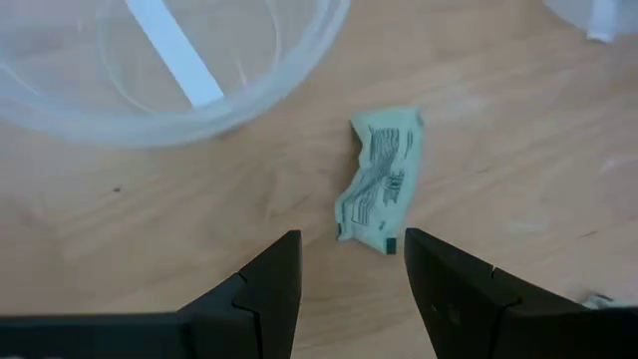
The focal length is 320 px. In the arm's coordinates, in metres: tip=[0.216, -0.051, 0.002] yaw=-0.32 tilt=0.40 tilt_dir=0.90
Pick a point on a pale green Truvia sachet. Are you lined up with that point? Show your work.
Pale green Truvia sachet: pixel (371, 207)
Spot straight below the gripper: (343, 234)
Error right in the picture: about 0.010 m
Error up in the picture: about 0.010 m
Picture right, in the arm's axes = (cos(yaw), sin(yaw)) = (cos(-0.32), sin(-0.32)) = (0.949, -0.315)
Picture up, in the arm's axes = (-sin(yaw), cos(yaw)) = (0.315, 0.949)
Move = error right * picture right + error up * picture up = 0.010 * (0.949, -0.315) + 0.010 * (0.315, 0.949) = (0.013, 0.006) m
New position = tip + move = (0.216, -0.051) + (0.013, 0.006) = (0.229, -0.045) m
Distance to move = sqrt(0.013^2 + 0.006^2) = 0.014 m
Lined up (within 0.02 m)? 0.014 < 0.02, so yes
